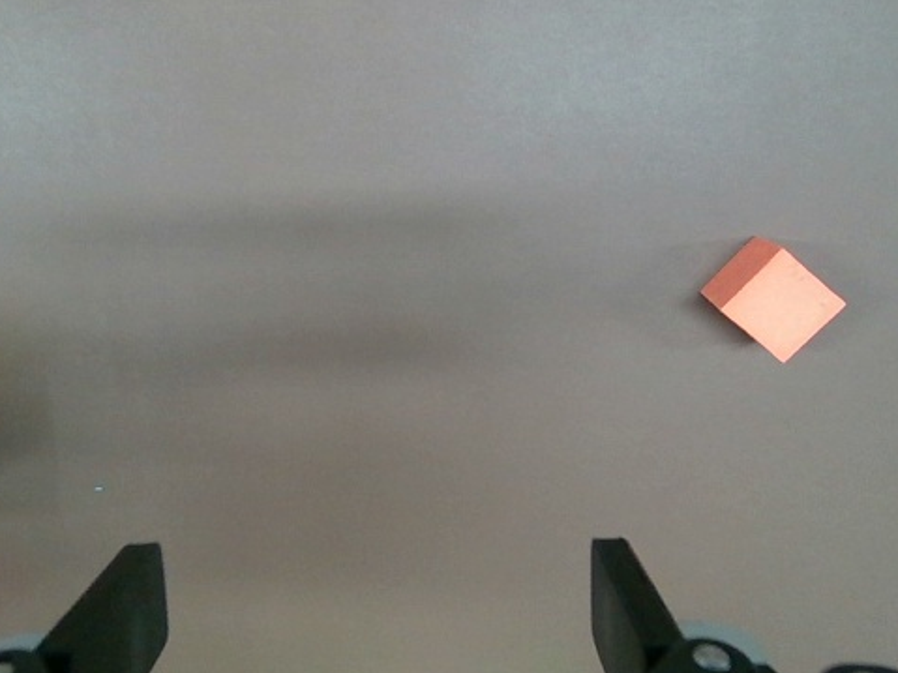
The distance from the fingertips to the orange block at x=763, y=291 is 42.8 cm.
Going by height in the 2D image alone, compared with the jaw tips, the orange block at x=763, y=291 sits higher.
